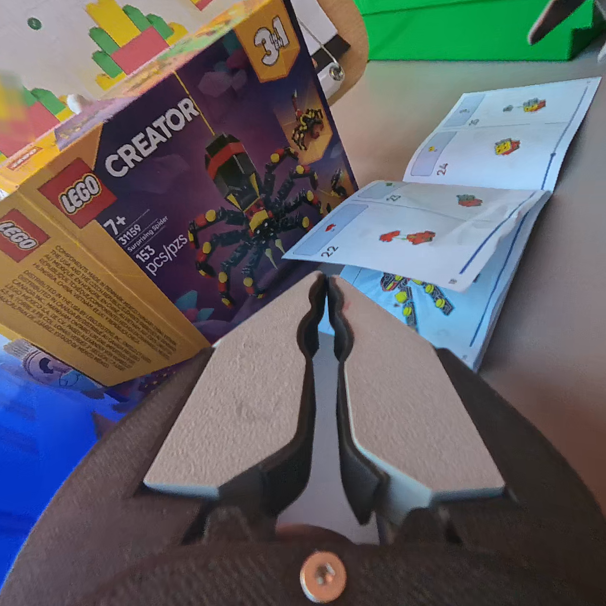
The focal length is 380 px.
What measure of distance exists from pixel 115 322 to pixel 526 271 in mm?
211

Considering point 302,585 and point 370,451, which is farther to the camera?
point 370,451

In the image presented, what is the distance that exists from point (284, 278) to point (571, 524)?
20.8 centimetres

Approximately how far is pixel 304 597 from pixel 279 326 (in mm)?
64

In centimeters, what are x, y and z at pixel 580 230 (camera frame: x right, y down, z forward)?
(15.2, -3.9, 19.7)

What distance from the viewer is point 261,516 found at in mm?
72

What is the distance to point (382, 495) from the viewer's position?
0.07 m

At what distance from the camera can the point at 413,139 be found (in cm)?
32.4

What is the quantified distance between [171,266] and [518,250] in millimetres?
179

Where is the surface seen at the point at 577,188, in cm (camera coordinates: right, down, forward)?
(16.4, -6.8, 21.6)

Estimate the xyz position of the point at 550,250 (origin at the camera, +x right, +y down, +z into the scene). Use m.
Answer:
(0.135, -0.028, 0.198)

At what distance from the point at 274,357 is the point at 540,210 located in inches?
7.51

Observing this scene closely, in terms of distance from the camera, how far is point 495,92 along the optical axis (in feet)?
1.03

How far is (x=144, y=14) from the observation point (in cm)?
25.7

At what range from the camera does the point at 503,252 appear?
0.20 metres

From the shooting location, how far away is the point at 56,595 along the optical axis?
0.173ft

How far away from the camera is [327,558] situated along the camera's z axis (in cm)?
5.1

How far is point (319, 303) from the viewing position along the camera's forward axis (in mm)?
124

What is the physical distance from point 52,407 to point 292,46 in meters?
0.24
